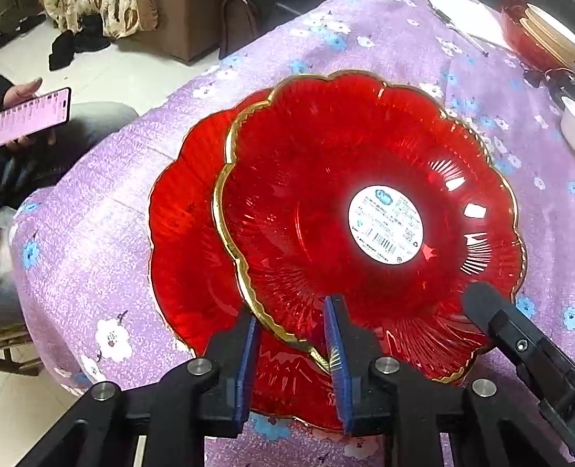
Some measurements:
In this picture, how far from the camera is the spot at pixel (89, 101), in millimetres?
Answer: I'd estimate 1190 millimetres.
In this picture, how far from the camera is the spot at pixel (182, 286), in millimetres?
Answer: I'd estimate 141 millimetres.
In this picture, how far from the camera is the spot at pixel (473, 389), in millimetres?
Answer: I'd estimate 64 millimetres.
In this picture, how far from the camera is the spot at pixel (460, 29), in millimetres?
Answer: I'd estimate 385 millimetres.
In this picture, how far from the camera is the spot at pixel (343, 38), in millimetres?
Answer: I'd estimate 303 millimetres.
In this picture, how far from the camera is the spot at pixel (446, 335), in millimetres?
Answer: I'd estimate 138 millimetres.
